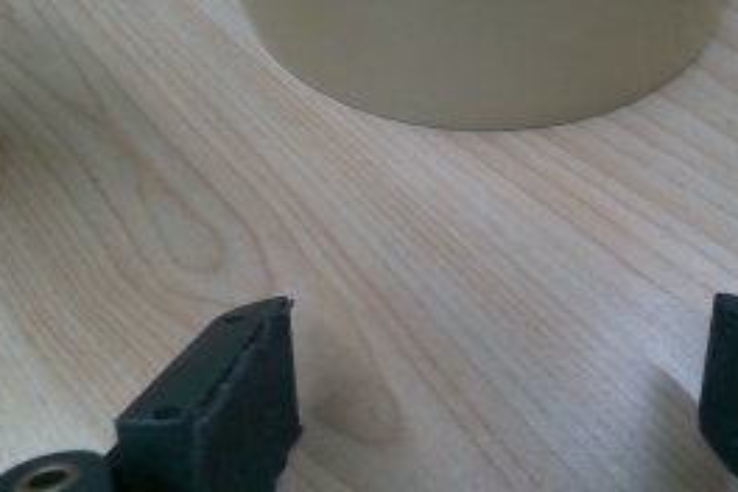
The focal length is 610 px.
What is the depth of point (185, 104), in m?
0.143
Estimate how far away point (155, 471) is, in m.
0.058
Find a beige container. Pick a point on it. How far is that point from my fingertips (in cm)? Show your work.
Where the fingertips would meet: pixel (494, 325), depth ≈ 11.2 cm
Beige container: pixel (445, 40), depth ≈ 11.9 cm
Forward = object depth - fingertip depth = 11.9 - 11.2 = 0.7 cm
Right of the fingertips ≈ -0.9 cm
Down from the fingertips ≈ -5.6 cm
Straight-line distance = sqrt(forward^2 + right^2 + down^2) = sqrt(0.7^2 + (-0.9)^2 + (-5.6)^2) = 5.7 cm
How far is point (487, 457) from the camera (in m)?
0.101
